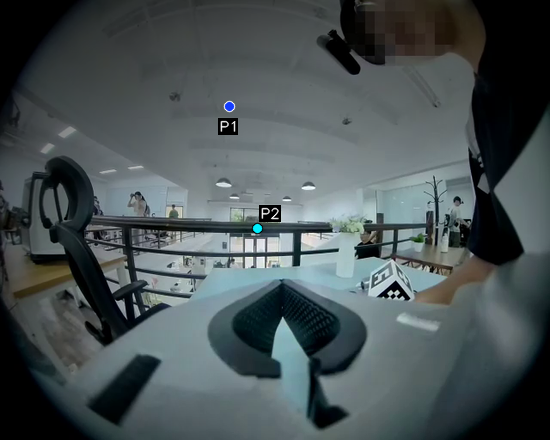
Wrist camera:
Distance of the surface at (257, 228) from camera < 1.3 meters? yep
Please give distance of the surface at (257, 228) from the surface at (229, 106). 3.20 meters
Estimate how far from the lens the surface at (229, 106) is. 2.33 meters
